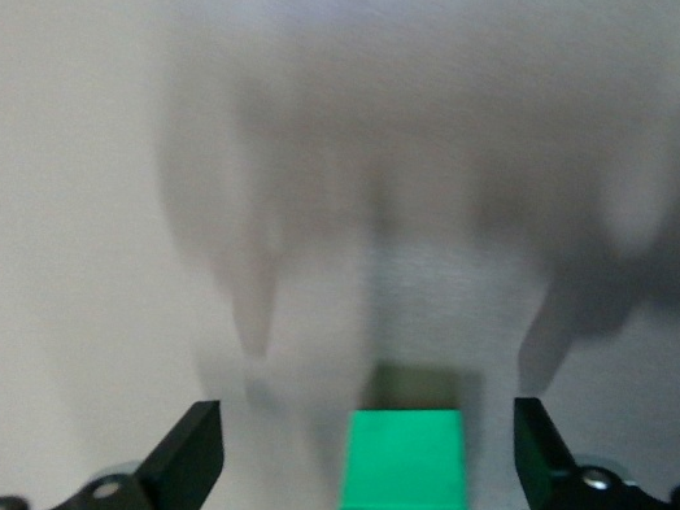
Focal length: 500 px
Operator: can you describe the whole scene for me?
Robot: a bright green block sits on a plain pale grey surface, between two black gripper fingers at the bottom of the view. soft dark shadows spread across the surface above them. nothing else is lying around.
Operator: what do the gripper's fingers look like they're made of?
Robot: they look like black plastic or coated metal, with shiny metal screws.
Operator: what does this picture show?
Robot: it shows a green block between the open black fingers of a gripper, on a plain grey surface with blurry shadows.
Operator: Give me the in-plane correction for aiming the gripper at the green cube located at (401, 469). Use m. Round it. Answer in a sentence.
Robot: The planar move that aligns the end effector with the green cube located at (401, 469) is 0.01 meters right and 0.00 meters down.
